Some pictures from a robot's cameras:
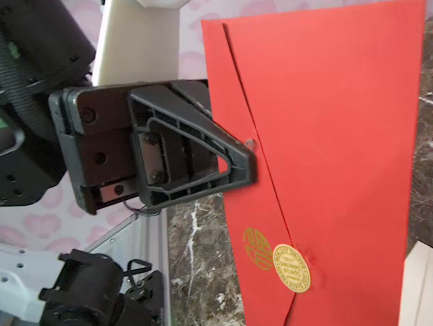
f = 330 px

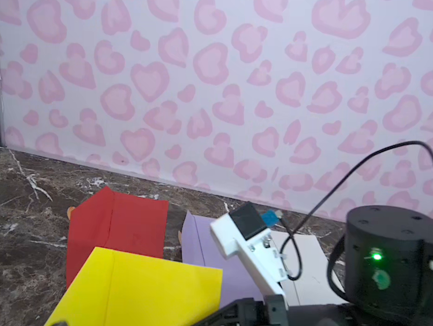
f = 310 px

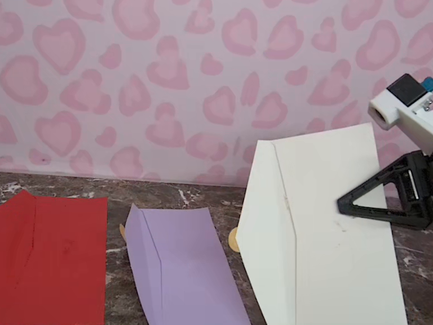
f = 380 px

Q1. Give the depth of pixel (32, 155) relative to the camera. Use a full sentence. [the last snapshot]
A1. The estimated depth of pixel (32, 155) from the camera is 593mm.

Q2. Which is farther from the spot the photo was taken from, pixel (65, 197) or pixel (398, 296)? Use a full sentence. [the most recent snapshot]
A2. Out of pixel (65, 197) and pixel (398, 296), the one further from the camera is pixel (65, 197).

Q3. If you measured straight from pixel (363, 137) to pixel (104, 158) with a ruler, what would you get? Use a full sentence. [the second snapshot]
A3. The real-world distance between pixel (363, 137) and pixel (104, 158) is approximately 546mm.

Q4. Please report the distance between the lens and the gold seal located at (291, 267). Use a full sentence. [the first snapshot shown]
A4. The depth of the gold seal located at (291, 267) is 156mm.

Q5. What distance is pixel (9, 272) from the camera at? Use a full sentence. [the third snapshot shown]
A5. From where the picture was taken, pixel (9, 272) is about 399mm away.

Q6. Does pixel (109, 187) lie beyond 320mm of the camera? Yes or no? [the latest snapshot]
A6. yes

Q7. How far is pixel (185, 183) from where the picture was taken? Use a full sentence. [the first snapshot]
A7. Pixel (185, 183) appears at a camera distance of 188mm.

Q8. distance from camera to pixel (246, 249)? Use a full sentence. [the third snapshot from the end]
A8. Relative to the camera, pixel (246, 249) sits at a depth of 181mm.

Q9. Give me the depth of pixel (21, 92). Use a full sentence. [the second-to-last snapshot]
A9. The distance from the camera to pixel (21, 92) is 584mm.

